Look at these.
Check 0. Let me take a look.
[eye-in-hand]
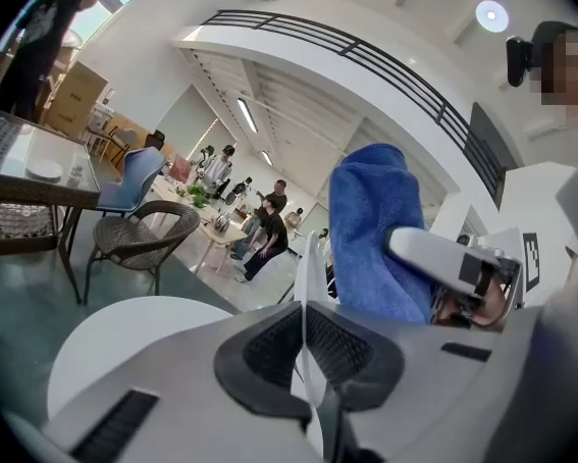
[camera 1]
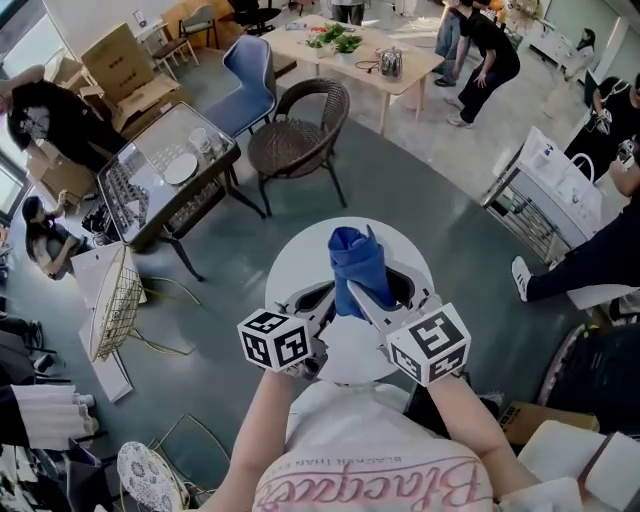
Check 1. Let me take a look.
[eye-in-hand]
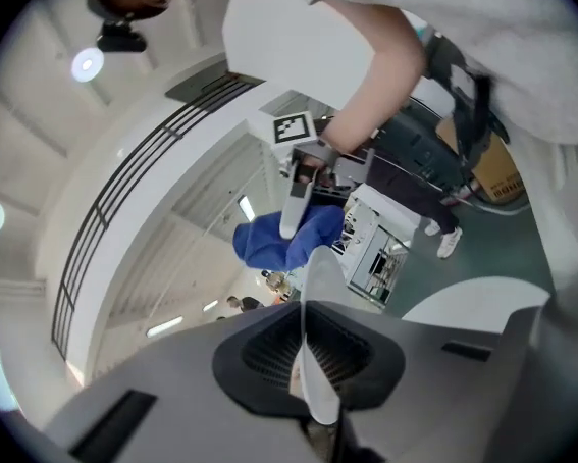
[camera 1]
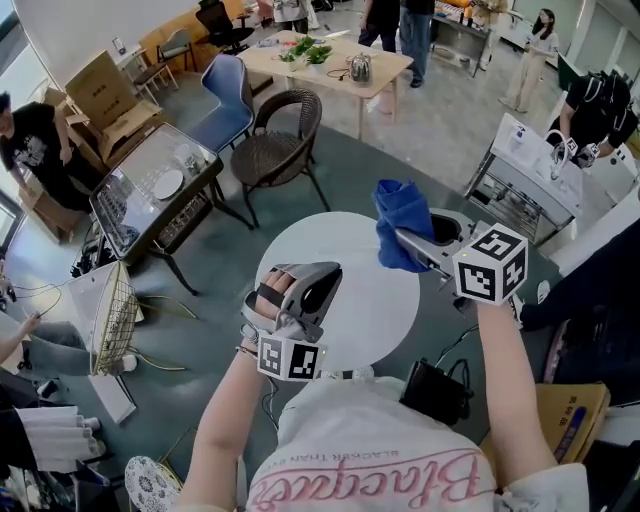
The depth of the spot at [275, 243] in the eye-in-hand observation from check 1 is 20 centimetres.
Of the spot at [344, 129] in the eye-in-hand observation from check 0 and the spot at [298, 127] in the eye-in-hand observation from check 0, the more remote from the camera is the spot at [298, 127] in the eye-in-hand observation from check 0.
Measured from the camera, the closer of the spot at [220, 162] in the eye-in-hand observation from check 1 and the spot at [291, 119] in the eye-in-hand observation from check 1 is the spot at [291, 119] in the eye-in-hand observation from check 1.
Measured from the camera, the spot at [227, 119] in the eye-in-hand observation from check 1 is 159 centimetres away.
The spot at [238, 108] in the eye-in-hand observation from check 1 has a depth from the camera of 165 centimetres.
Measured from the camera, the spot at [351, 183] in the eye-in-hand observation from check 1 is 20 centimetres away.
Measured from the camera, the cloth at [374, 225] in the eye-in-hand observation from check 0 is 10 centimetres away.
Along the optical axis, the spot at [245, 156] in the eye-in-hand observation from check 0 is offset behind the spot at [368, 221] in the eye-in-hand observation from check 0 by 490 centimetres.
